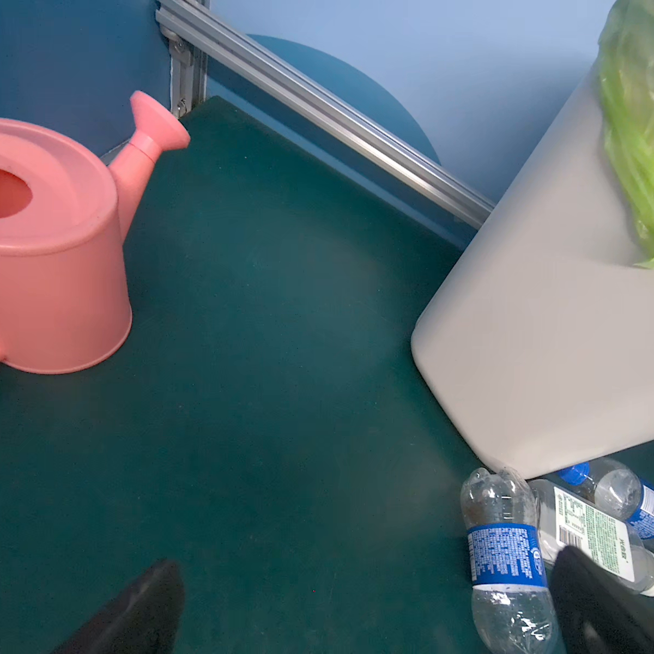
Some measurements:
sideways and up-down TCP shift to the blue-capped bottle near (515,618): 116 millimeters to the right / 191 millimeters down.
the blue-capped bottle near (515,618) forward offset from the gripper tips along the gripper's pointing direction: 99 millimeters.
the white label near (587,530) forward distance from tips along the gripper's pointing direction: 179 millimeters.
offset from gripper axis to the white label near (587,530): 217 millimeters to the right / 199 millimeters down.
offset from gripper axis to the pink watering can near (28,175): 172 millimeters to the left / 83 millimeters up.
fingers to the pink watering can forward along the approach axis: 154 millimeters.
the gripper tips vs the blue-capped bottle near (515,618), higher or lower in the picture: Higher.
